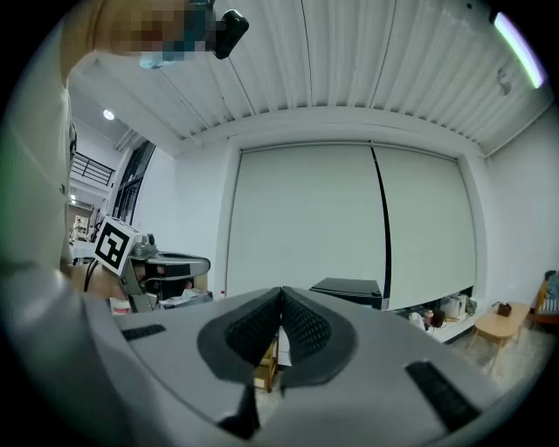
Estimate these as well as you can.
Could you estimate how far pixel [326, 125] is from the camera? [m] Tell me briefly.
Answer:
Depth: 1.31 m.
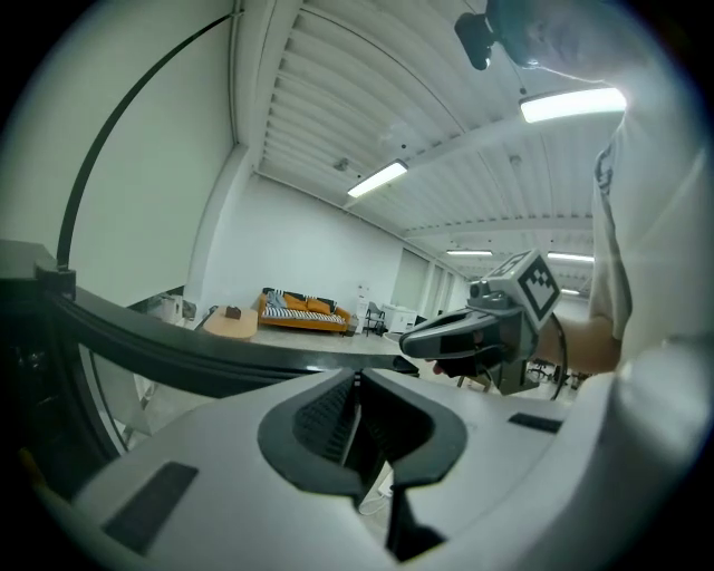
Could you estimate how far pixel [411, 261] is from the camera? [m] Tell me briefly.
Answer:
Depth: 5.24 m.
